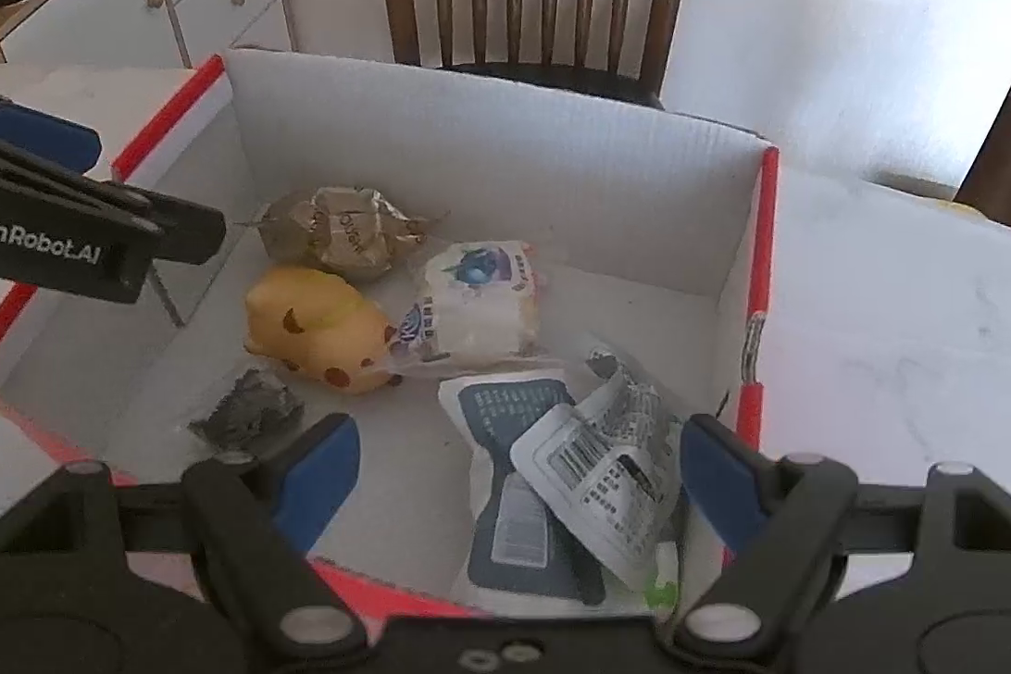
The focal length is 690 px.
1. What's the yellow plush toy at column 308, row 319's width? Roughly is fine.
about 0.05 m
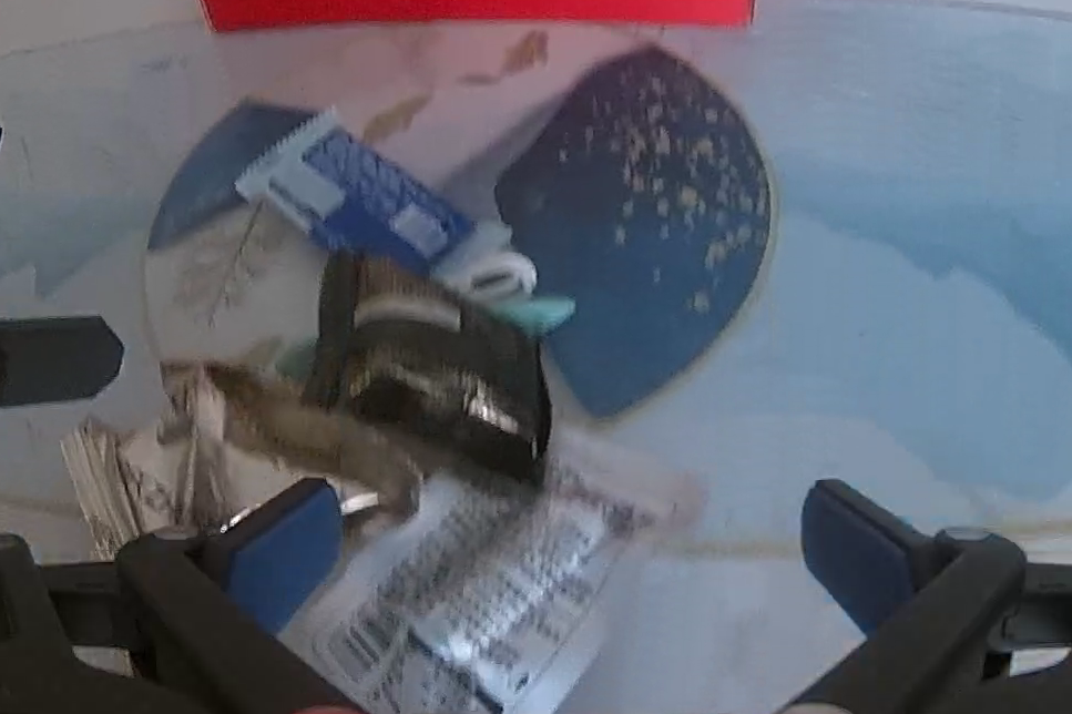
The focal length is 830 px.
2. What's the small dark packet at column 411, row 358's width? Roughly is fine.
about 0.04 m
